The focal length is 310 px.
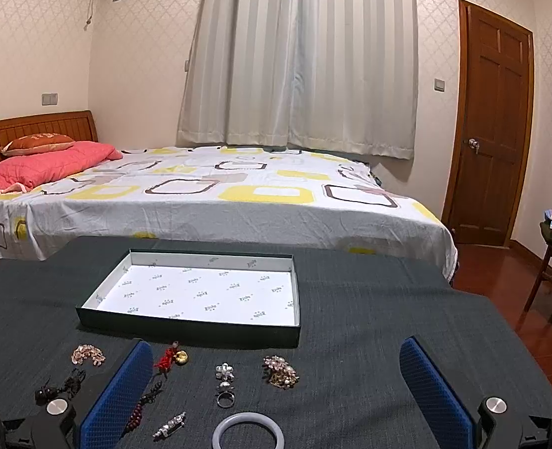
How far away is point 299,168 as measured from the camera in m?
1.35

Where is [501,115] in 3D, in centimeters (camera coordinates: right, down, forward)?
(175.9, -91.8, 180.9)

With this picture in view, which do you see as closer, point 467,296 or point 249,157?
point 467,296

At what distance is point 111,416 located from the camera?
0.219ft

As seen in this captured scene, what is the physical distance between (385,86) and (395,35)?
415mm

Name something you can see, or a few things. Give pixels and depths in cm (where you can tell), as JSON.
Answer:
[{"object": "silver clip", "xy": [169, 426], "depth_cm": 23.6}, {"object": "brooch", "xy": [281, 371], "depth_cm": 31.8}, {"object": "ring", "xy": [225, 399]}, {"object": "white bangle", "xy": [248, 442]}, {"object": "red tassel charm", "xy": [165, 362], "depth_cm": 31.5}, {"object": "door", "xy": [491, 122], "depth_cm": 183.9}]

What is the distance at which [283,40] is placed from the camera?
1.77 m

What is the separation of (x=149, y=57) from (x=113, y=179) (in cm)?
141.0

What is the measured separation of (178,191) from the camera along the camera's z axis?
2.870 feet

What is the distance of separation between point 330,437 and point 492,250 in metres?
2.59

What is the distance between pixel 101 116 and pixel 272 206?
2117 millimetres

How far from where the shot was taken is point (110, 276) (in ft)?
1.54

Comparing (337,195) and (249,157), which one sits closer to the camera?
(337,195)

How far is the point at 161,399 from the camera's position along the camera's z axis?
273 mm

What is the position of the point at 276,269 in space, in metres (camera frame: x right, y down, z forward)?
(0.000, 0.082, 0.556)

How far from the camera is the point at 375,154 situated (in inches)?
77.77

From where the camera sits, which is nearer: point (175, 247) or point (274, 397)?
point (274, 397)

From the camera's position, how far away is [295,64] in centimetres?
186.1
